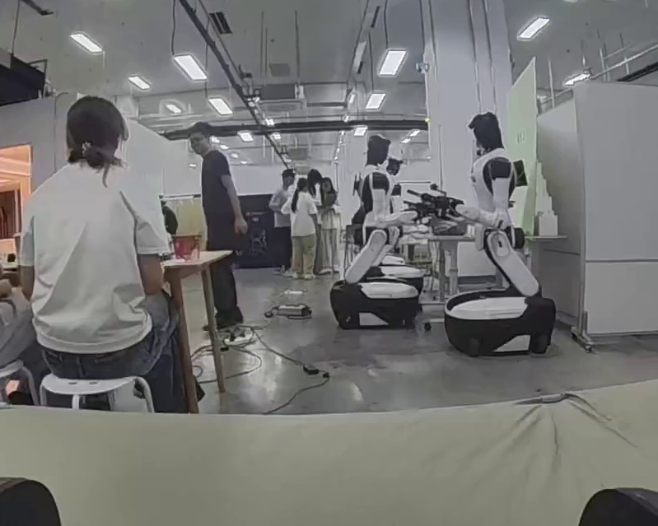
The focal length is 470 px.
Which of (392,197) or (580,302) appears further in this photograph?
(392,197)

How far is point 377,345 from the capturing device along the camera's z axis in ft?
10.396

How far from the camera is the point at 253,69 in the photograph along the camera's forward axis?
8157mm

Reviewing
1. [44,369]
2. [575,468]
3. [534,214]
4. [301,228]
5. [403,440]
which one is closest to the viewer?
[575,468]

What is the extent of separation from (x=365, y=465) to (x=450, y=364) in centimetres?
210.6

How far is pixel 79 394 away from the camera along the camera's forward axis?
1149 millimetres

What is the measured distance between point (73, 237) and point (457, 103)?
17.715 ft

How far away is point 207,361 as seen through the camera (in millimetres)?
2839

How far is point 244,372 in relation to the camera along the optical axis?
2674 millimetres

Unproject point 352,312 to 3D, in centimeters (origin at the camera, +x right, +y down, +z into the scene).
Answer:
(18.7, 38.7, 364.9)

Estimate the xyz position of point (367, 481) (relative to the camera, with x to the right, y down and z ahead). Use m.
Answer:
(0.062, 0.343, 0.683)

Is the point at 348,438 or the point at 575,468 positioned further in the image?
the point at 348,438

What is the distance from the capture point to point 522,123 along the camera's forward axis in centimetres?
357.8

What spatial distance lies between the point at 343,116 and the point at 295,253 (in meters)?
2.903

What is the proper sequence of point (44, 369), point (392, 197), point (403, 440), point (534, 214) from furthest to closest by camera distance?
point (392, 197), point (534, 214), point (44, 369), point (403, 440)

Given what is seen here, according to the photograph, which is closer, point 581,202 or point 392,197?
point 581,202

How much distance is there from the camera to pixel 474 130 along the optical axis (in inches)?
113.47

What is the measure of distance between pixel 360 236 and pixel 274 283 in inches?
94.71

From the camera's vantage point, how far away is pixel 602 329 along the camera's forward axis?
2.805m

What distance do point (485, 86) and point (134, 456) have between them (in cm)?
593.5

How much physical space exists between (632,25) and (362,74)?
4822 mm

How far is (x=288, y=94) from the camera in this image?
309.38 inches

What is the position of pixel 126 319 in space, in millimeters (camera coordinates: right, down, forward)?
(-572, 160, 1239)
